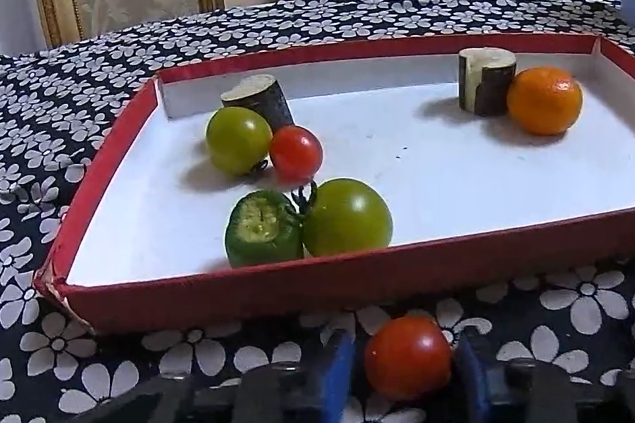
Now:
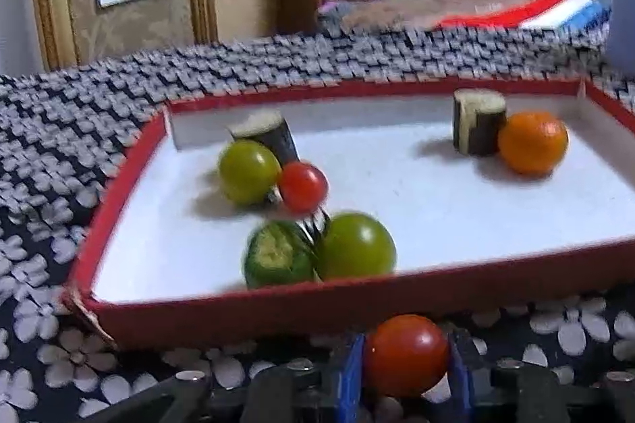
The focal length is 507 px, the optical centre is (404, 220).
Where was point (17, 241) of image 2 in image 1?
[5, 223]
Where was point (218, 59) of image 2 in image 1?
[218, 25]
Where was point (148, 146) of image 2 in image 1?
[137, 116]
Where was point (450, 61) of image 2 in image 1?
[458, 19]
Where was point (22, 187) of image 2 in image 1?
[14, 167]
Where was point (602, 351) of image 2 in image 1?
[620, 330]
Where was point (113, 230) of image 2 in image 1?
[95, 208]
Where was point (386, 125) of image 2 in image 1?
[388, 86]
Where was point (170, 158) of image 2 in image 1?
[161, 129]
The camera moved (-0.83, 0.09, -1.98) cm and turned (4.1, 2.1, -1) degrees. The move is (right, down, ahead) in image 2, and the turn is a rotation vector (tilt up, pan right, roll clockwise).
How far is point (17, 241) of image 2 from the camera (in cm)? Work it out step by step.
In image 1: (5, 223)
Lens distortion: too large to triangulate
Depth by eye ~ 23.9 cm
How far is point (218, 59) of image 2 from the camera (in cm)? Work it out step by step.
In image 1: (218, 25)
Lens distortion: too large to triangulate
Depth by eye ~ 53.4 cm
